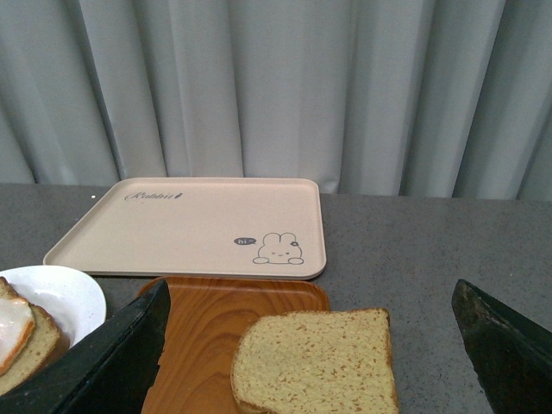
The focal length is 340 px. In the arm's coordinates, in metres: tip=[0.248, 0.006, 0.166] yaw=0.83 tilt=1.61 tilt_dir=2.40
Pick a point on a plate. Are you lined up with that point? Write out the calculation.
Plate: pixel (72, 297)
Spot straight below the gripper: below the image
Gap right in the image: about -0.243 m
Gap up in the image: about 0.213 m
Image right, in the arm's axes = (cos(yaw), sin(yaw)) = (cos(0.83), sin(0.83)) = (0.675, 0.738)
Image up, in the arm's axes = (-sin(yaw), cos(yaw)) = (-0.738, 0.675)
Move = gap right * image right + gap up * image up = -0.243 * (0.675, 0.738) + 0.213 * (-0.738, 0.675) = (-0.321, -0.036) m
Target = tip + move = (0.248, 0.006) + (-0.321, -0.036) = (-0.073, -0.030) m
Length of the move = sqrt((-0.321)^2 + (-0.036)^2) = 0.323 m
Lined up (within 0.02 m)? 0.323 >= 0.02, so no
